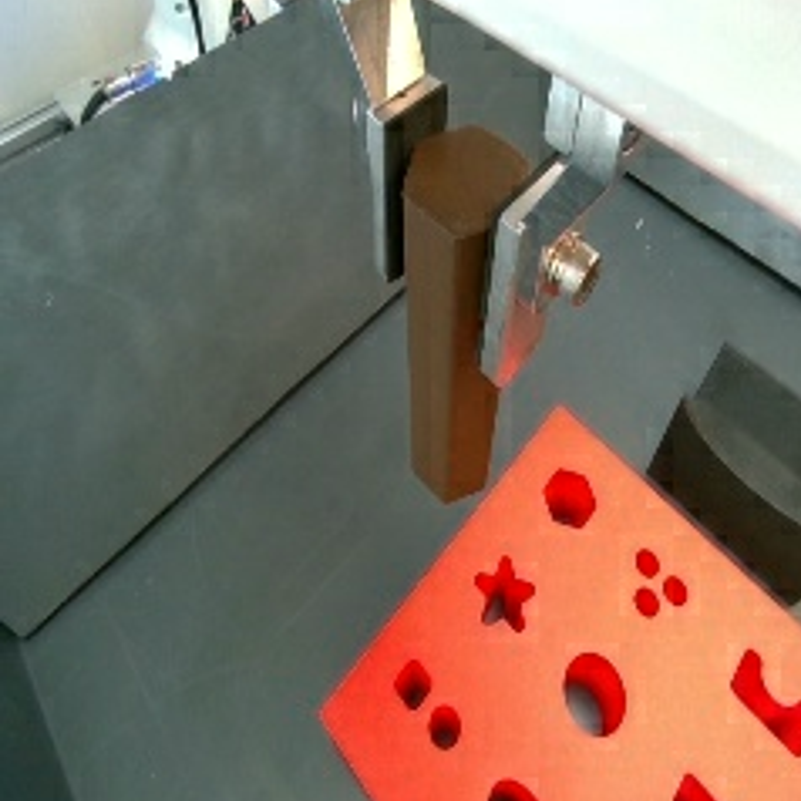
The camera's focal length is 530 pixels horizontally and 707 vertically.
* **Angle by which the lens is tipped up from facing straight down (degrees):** 36
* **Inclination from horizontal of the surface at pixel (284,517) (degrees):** 0
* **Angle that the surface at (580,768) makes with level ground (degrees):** 0
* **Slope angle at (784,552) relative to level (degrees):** 90
